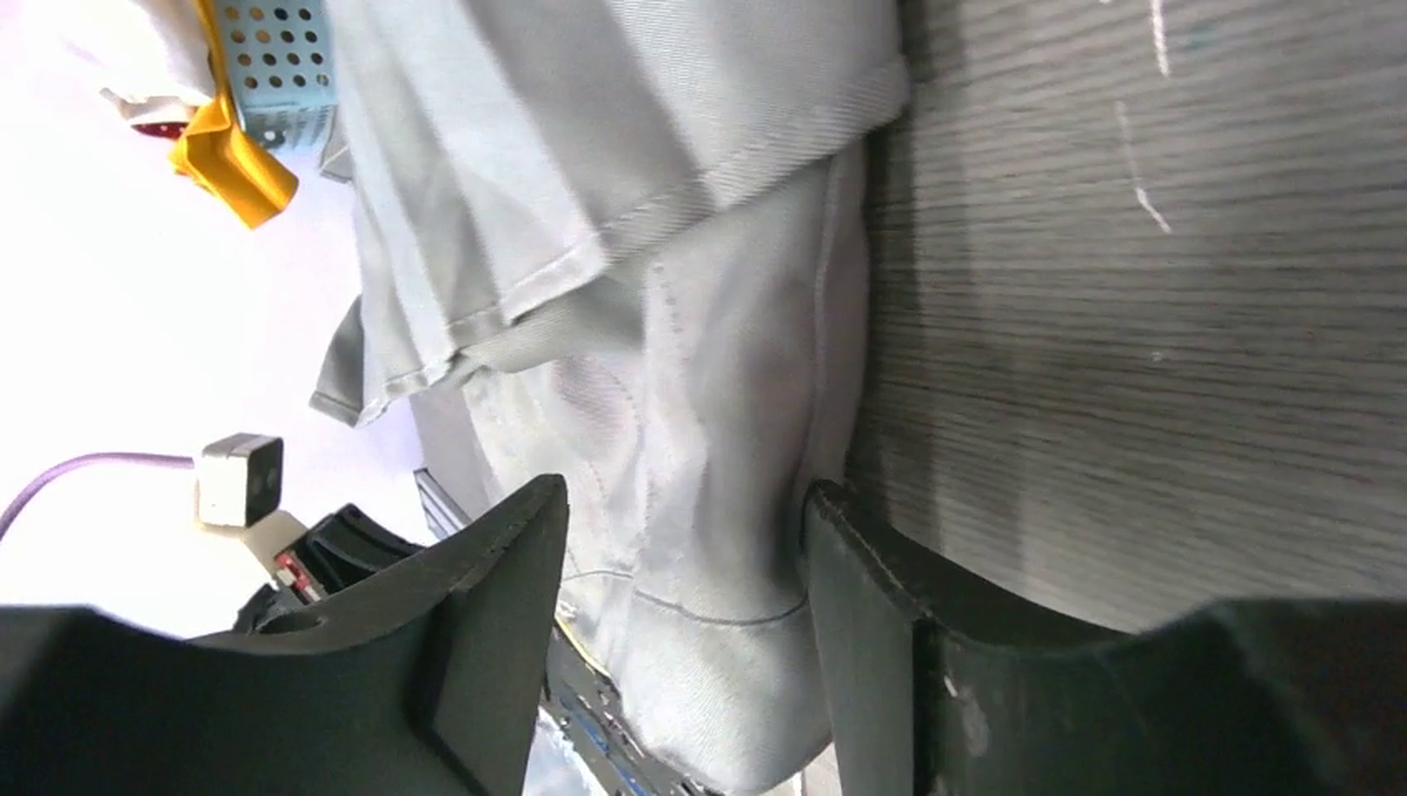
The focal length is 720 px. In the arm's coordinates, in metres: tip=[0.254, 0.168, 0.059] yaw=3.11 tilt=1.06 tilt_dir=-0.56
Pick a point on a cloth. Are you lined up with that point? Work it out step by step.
Cloth: pixel (699, 431)
Where the gripper would land, going straight down: (680, 493)
Offset right in the picture ≈ 0.004 m
Offset up in the picture ≈ 0.016 m
Picture right, in the arm's axes = (cos(yaw), sin(yaw)) = (cos(3.11), sin(3.11)) = (-1.000, 0.032)
Picture up, in the arm's axes = (-sin(yaw), cos(yaw)) = (-0.032, -1.000)
Move = offset right * picture right + offset up * picture up = 0.004 * (-1.000, 0.032) + 0.016 * (-0.032, -1.000) = (-0.005, -0.016) m
New position = tip + move = (0.254, 0.168) + (-0.005, -0.016) = (0.249, 0.152) m
Distance to move = sqrt((-0.005)^2 + (-0.016)^2) = 0.017 m
Lined up (within 0.02 m)? 0.017 < 0.02, so yes
